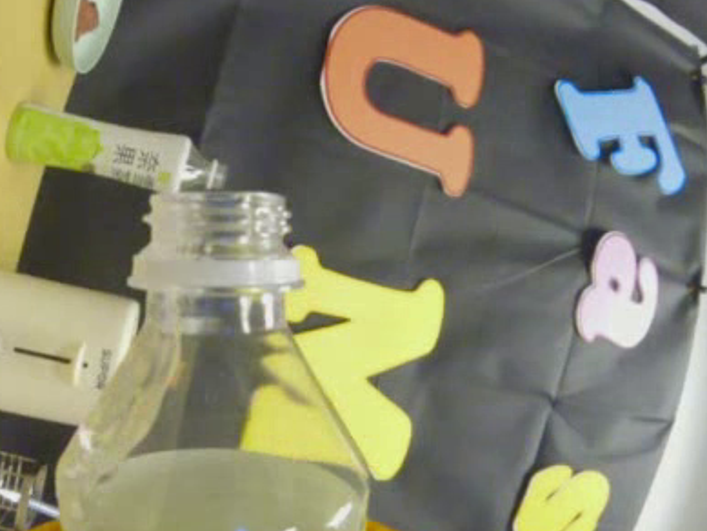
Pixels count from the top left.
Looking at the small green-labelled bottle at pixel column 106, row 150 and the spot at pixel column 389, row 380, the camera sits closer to the small green-labelled bottle at pixel column 106, row 150.
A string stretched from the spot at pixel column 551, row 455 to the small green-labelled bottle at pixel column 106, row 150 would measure 97.9 cm.
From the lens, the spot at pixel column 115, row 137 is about 48.3 cm away.
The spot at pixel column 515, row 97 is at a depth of 97.6 cm.
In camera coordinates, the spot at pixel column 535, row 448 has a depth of 101.5 cm.
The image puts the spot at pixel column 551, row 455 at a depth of 103.1 cm.
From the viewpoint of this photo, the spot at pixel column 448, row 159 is 91.8 cm away.
